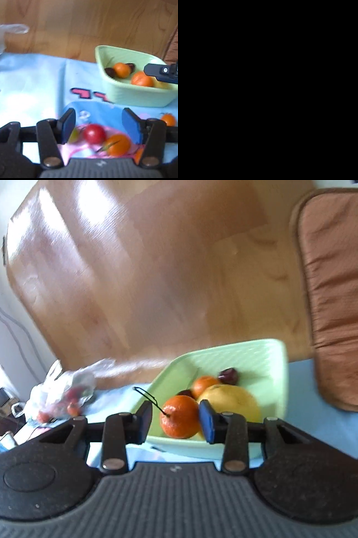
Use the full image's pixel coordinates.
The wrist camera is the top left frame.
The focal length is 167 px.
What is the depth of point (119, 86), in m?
0.259
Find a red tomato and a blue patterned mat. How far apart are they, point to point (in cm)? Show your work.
Red tomato: pixel (94, 133), depth ~ 19.8 cm
Blue patterned mat: pixel (25, 80), depth ~ 28.2 cm
Difference across the image ~ 14.4 cm
Depth difference = 28.2 - 19.8 = 8.4 cm
Distance = sqrt(difference across the image**2 + depth difference**2) = sqrt(14.4**2 + 8.4**2) = 16.7 cm
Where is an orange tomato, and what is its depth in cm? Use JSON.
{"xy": [118, 144], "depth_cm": 18.8}
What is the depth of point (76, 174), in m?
0.050
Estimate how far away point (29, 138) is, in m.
0.087
